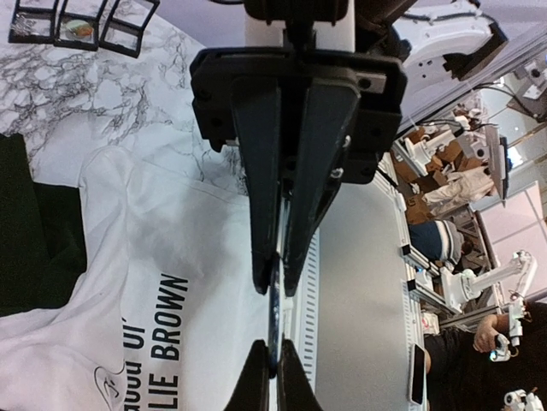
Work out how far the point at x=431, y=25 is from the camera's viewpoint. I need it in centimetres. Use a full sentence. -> In camera coordinates, the point at x=431, y=25 has a depth of 23.5 cm.
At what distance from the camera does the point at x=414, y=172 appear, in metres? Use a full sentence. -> The depth of the point at x=414, y=172 is 1.271 m.
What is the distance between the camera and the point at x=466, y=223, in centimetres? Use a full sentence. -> The range from the camera to the point at x=466, y=223 is 279.2 cm.
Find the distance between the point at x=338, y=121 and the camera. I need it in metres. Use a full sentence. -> Along the camera's viewing axis, the point at x=338, y=121 is 0.101 m out.
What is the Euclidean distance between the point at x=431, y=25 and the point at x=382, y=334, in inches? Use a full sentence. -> Measured in 3D, the distance from the point at x=431, y=25 to the point at x=382, y=334 is 21.7 in.
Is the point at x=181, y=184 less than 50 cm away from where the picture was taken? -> Yes.
